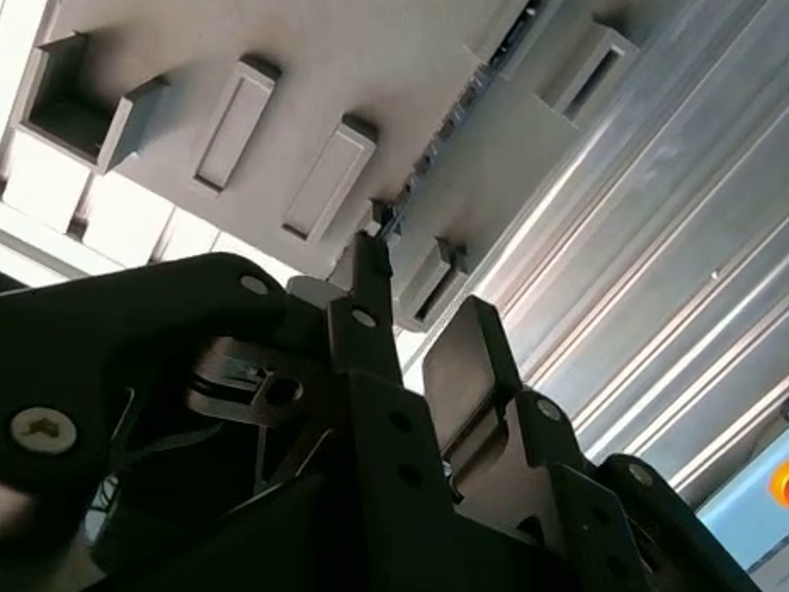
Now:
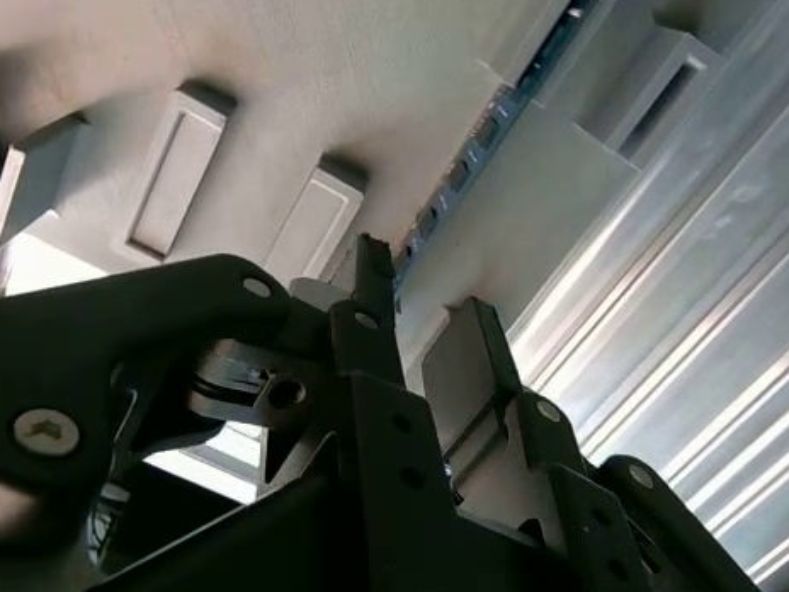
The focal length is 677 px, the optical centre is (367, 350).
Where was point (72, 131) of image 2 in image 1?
[157, 91]
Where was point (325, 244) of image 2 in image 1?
[343, 184]
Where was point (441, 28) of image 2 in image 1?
[436, 20]
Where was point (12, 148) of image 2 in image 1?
[124, 99]
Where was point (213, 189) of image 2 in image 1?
[260, 139]
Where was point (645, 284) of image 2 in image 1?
[590, 225]
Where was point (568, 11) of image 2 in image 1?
[526, 10]
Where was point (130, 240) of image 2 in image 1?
[196, 176]
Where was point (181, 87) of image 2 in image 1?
[241, 59]
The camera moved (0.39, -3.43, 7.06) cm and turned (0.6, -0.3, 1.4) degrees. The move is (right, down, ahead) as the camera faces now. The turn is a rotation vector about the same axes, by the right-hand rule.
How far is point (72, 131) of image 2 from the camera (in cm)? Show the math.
Same point in image 1: (157, 91)
Lens distortion: small
Without the rotation = (157, 91) rotated by (-0.6, 0.3, -1.4) degrees = (156, 105)
Parallax in x = 156 − 72 = 84 px
Pixels from centre = 156 − 367 = -211 px
Depth = (focal length × move right − pixels from centre × move ahead) ÷ parallax = (677 × 0.39 − (-211) × 7.06) ÷ 84 = (264.03 − (-1489.66)) ÷ 84 = 1753.69 ÷ 84 = 20.9 cm
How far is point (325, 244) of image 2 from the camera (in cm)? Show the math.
Same point in image 1: (343, 184)
Lens distortion: small
Without the rotation = (343, 184) rotated by (-0.6, 0.3, -1.4) degrees = (343, 192)
Parallax in y = 192 − 244 = -52 px
Pixels from centre = 192 − 350 = -158 px
Depth = (focal length × move down − pixels from centre × move ahead) ÷ parallax = (677 × (-3.43) − (-158) × 7.06) ÷ (-52) = (-2322.11 − (-1115.48)) ÷ (-52) = -1206.63 ÷ (-52) = 23.2 cm
